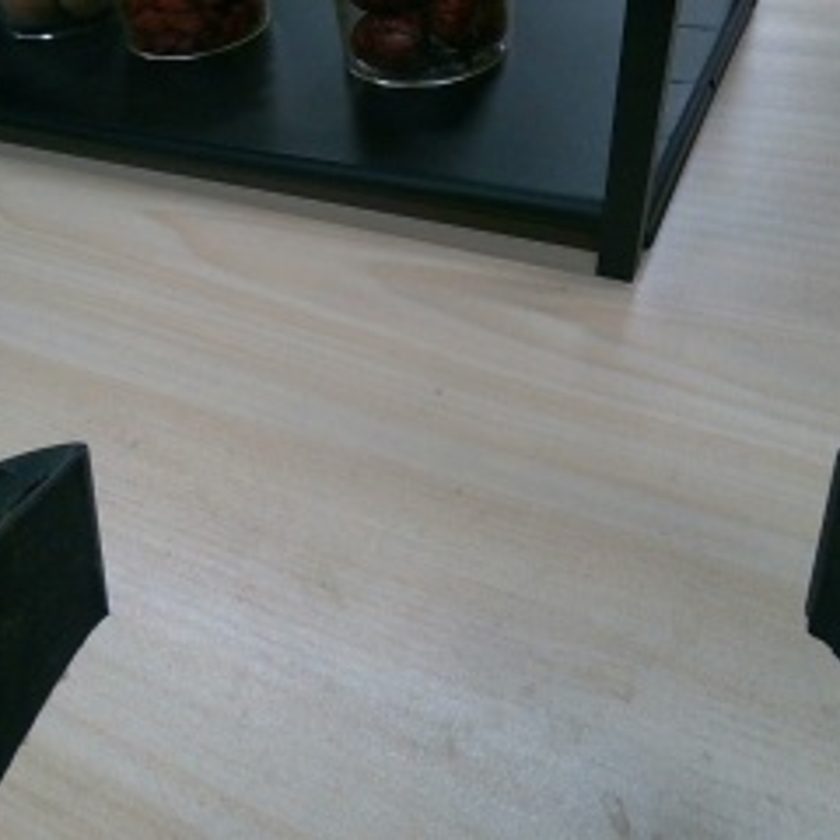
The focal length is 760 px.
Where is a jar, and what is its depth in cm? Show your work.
Position in the image: (421, 43)
Edges: (344, 43), (505, 43)
Size in pixels = 505 - 344 = 161 px
Actual size ≈ 5.9 cm
Depth = focal length × actual size / size in pixels = 760 × 5.9 / 161 = 27.9 cm
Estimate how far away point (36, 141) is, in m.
0.291
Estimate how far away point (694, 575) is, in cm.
14.6
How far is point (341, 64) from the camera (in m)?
0.295
